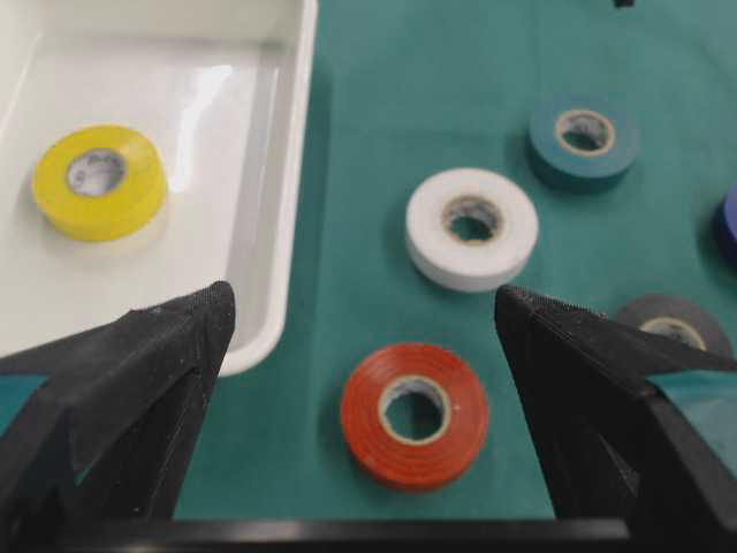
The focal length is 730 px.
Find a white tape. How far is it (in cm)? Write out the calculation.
Location: (479, 262)
Opposite edges: (407, 230), (538, 230)
Size in pixels = 538 - 407 = 131 px
Actual size: about 7.6 cm
Distance from the camera = focal length * actual size / size in pixels = 730 * 7.6 / 131 = 42.4 cm
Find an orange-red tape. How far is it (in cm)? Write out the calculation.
Location: (423, 466)
Opposite edges: (341, 418), (488, 418)
Size in pixels = 488 - 341 = 147 px
Actual size: about 7.4 cm
Distance from the camera = focal length * actual size / size in pixels = 730 * 7.4 / 147 = 36.7 cm
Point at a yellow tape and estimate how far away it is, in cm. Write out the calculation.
Location: (100, 179)
Opposite edges: (39, 208), (159, 160)
Size in pixels = sqrt((159 - 39)^2 + (208 - 160)^2) = 129 px
Actual size: about 7.3 cm
Distance from the camera = focal length * actual size / size in pixels = 730 * 7.3 / 129 = 41.3 cm
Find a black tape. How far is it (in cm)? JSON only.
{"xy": [674, 317], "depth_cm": 39.7}
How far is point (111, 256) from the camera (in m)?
0.429
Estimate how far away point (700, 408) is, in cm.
9.2
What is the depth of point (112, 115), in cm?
48.5
